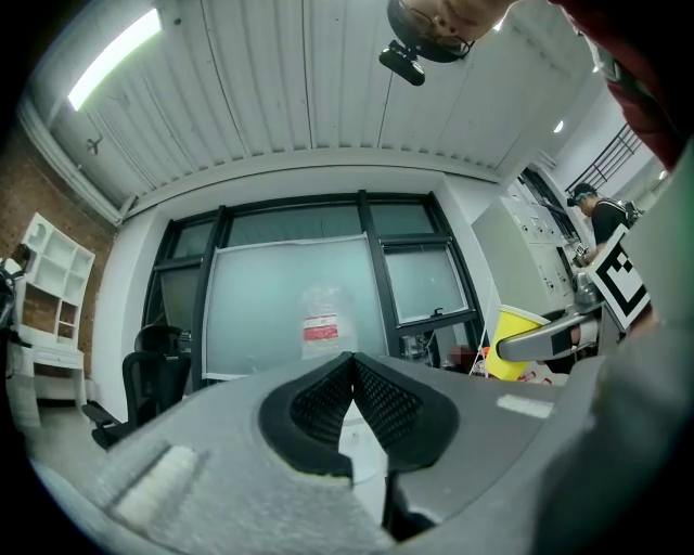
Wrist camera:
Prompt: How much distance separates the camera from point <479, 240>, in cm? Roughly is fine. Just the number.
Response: 126

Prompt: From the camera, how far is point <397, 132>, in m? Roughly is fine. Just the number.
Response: 1.38

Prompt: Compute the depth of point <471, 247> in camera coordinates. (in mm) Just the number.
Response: 1369

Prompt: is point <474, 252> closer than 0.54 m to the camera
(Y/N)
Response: N.

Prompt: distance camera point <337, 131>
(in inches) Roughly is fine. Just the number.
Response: 52

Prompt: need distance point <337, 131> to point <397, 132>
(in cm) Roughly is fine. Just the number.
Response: 63

